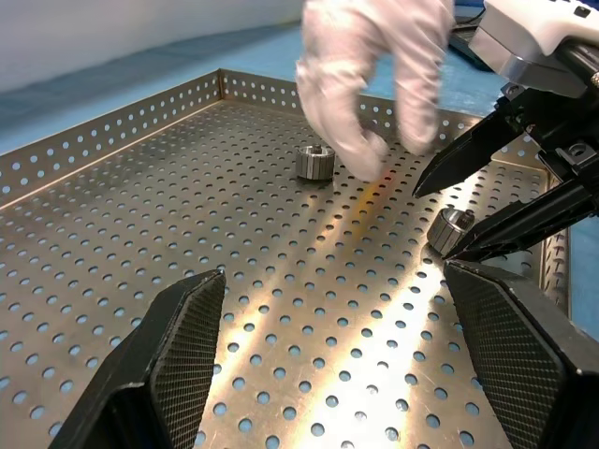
Prompt: From where this photo was taken, how far away is the surface at (23, 387)? Use centimeters. Tell me briefly.
Response: The surface at (23, 387) lies at roughly 18.1 centimetres from the camera.

Prompt: Is the camera more than 50 centimetres away from the surface at (313, 39)? Yes or no?
Response: No

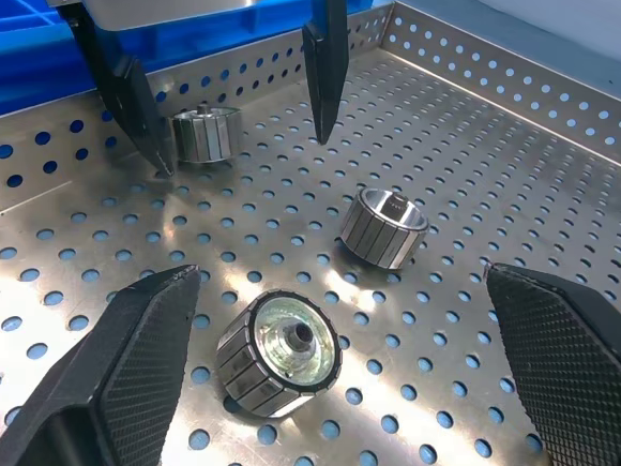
Prompt: From where this photo was taken, how far away is the surface at (378, 355)? Use centimeters. Tell me briefly.
Response: The surface at (378, 355) lies at roughly 17.3 centimetres from the camera.

Prompt: Is the camera more than 50 centimetres away from the surface at (301, 211)? Yes or no?
Response: No

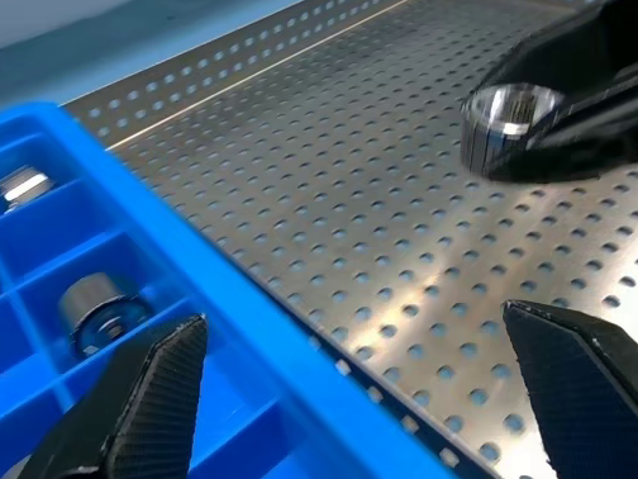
Prompt: From where this photo was taken, how far away is the surface at (356, 170)? Use centimeters. Tell me briefly.
Response: The surface at (356, 170) lies at roughly 31.6 centimetres from the camera.

Prompt: Is the camera more than 40 centimetres away from the surface at (314, 207)? Yes or no?
Response: No

